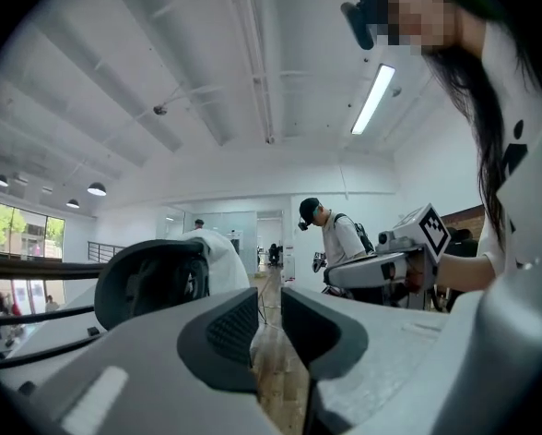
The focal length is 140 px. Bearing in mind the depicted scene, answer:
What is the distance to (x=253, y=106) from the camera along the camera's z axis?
2.11 meters

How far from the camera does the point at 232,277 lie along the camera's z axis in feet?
1.08

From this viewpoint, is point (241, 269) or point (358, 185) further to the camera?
point (358, 185)

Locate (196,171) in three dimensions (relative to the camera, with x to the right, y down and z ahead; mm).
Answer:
(-1758, -1104, 2982)

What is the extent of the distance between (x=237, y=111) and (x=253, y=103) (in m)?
0.36

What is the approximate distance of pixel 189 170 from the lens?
301.5 cm

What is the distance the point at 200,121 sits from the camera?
2168mm

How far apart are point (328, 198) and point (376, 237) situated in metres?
1.31

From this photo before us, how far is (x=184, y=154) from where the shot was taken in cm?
311.6

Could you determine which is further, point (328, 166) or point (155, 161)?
point (155, 161)

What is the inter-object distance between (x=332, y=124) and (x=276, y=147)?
124.3 centimetres

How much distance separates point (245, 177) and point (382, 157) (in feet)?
10.44

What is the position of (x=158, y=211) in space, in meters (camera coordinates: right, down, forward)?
(-3.101, -0.158, 3.191)

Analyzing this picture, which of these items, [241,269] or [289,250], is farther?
[289,250]

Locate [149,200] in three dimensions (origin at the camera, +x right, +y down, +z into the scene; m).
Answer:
(-3.275, -0.458, 3.031)

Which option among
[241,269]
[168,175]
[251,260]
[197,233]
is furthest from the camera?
[251,260]

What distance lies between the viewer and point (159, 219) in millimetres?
3238

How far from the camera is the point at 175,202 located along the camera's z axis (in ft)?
9.78

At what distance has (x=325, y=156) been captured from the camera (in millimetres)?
2725

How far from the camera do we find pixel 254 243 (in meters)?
4.55

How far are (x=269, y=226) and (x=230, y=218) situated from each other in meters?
2.23

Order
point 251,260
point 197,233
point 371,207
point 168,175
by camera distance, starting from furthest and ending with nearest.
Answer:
point 251,260 → point 168,175 → point 371,207 → point 197,233

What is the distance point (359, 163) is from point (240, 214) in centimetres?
379.0
